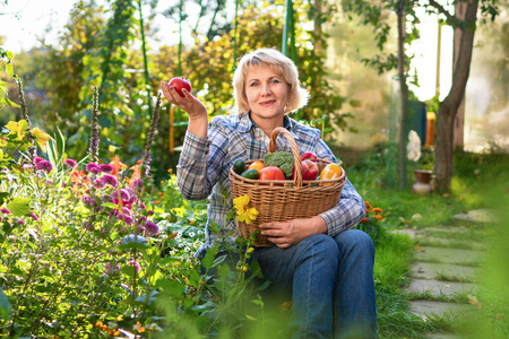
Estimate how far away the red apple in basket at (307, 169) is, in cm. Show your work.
Endpoints: (293, 170), (318, 170)
True span ≈ 8.1 cm
Apparent span = 318 - 293 = 25 px
Focal length ≈ 530 px
Distance from the camera = focal length × true span / apparent span = 530 × 8.1 / 25 = 171.7 cm
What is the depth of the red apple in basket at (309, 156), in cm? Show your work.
Endpoints: (300, 156), (317, 156)
True span ≈ 5.7 cm
Apparent span = 317 - 300 = 17 px
Distance from the camera = focal length × true span / apparent span = 530 × 5.7 / 17 = 177.7 cm
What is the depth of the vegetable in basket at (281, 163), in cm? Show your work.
Endpoints: (263, 161), (294, 161)
True span ≈ 9.9 cm
Apparent span = 294 - 263 = 31 px
Distance from the camera = focal length × true span / apparent span = 530 × 9.9 / 31 = 169.3 cm
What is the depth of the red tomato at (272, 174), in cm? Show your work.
Endpoints: (258, 173), (284, 173)
True span ≈ 7.7 cm
Apparent span = 284 - 258 = 26 px
Distance from the camera = focal length × true span / apparent span = 530 × 7.7 / 26 = 157.0 cm
